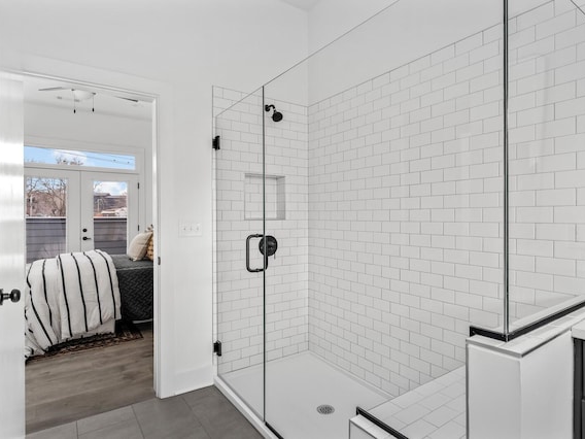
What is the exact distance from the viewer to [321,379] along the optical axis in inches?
77.4

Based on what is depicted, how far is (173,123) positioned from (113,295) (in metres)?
2.09

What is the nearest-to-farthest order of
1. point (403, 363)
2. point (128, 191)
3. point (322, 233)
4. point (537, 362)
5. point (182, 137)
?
point (537, 362) → point (403, 363) → point (322, 233) → point (182, 137) → point (128, 191)

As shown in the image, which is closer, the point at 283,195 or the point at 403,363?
the point at 403,363

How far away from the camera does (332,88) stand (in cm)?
210

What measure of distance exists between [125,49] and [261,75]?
100 centimetres

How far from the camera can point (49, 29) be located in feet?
6.85

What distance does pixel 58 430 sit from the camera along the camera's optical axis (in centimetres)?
209

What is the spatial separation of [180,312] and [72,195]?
432 centimetres

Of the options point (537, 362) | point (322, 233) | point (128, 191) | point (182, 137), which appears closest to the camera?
point (537, 362)

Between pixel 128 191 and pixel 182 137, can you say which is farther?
pixel 128 191

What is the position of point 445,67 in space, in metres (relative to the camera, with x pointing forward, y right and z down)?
(1.54, 0.67, -0.66)

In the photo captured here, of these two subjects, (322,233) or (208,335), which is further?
(208,335)

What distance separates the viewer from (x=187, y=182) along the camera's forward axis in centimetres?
254

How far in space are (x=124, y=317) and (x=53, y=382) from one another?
128 centimetres

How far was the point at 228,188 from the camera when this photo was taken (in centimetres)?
258

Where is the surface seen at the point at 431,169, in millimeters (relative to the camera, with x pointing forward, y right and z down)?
(1541, 604, -218)

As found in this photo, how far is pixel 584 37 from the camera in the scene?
1.38m

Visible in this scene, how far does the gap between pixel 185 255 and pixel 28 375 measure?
1622 mm

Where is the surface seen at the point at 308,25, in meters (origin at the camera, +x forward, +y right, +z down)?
(3.16, 0.14, -1.72)

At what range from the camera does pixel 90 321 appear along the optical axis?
346 cm

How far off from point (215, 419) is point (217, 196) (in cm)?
146

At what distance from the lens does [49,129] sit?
5.37 m
